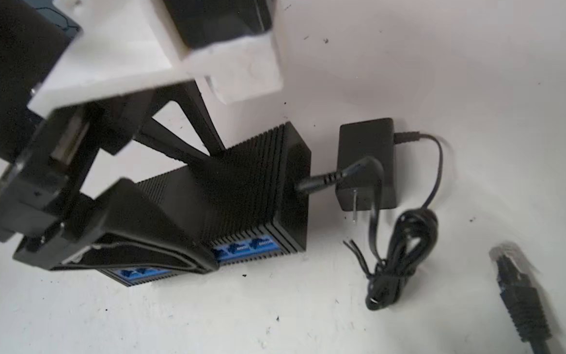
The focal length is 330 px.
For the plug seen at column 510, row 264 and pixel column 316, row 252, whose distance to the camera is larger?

pixel column 316, row 252

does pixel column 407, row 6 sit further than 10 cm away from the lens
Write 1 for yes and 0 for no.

1

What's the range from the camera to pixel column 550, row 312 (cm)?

14.4

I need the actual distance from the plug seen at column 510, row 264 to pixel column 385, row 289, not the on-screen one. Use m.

0.062

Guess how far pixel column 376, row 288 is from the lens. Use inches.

6.5

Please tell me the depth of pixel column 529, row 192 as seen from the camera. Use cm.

17.8

